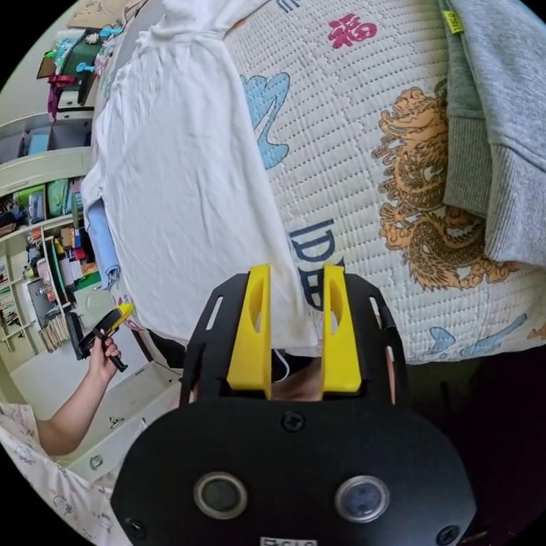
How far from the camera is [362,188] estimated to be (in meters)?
0.12

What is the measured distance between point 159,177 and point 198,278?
0.469 ft

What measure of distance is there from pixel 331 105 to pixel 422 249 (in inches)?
4.64

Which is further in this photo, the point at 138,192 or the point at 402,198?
the point at 138,192

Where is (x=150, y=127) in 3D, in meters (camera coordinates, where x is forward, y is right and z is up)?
(0.197, -0.173, 0.195)

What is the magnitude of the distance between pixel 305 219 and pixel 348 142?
6.5 centimetres

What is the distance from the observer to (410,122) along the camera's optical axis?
81 millimetres

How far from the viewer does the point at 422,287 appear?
114 millimetres

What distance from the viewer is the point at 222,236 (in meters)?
0.19

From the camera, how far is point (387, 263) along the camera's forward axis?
0.12 m

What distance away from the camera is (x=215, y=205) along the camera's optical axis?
0.18m

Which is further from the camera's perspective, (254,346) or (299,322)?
(299,322)

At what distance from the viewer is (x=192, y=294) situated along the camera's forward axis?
0.859ft

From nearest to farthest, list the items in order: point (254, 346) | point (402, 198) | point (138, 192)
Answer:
point (254, 346)
point (402, 198)
point (138, 192)

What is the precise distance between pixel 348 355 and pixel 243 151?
6.39 inches

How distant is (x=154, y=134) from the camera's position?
0.648 feet

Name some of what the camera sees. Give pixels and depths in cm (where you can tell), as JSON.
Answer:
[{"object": "patterned quilt", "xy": [379, 163], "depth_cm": 10.2}, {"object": "grey sweatshirt", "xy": [538, 135]}]

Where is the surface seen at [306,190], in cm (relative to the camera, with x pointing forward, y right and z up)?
(13.5, 2.4, 6.0)
